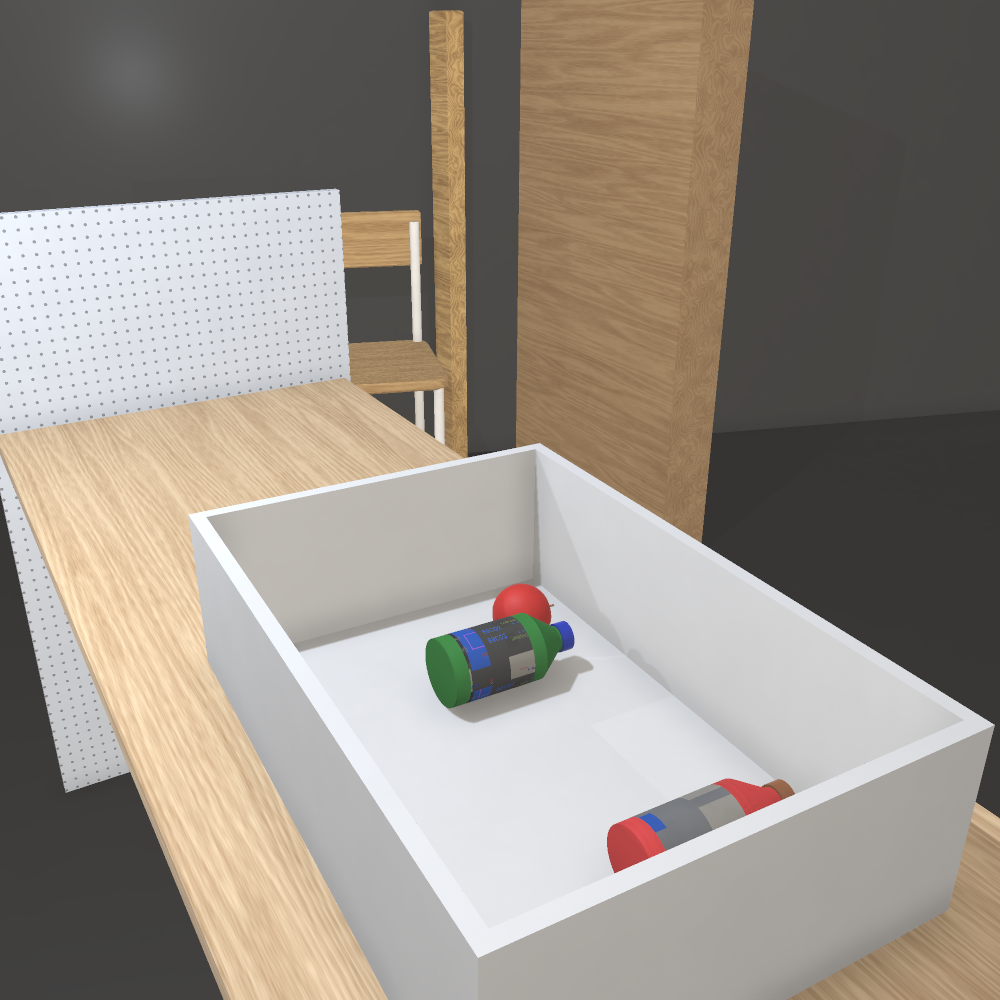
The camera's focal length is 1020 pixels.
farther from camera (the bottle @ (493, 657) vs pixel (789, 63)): Pixel (789, 63)
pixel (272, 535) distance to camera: 1.04 metres
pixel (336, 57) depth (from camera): 2.95 metres
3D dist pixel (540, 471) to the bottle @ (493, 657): 0.26 metres
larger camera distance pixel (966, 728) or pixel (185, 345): Pixel (185, 345)
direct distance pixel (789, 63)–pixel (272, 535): 2.87 metres
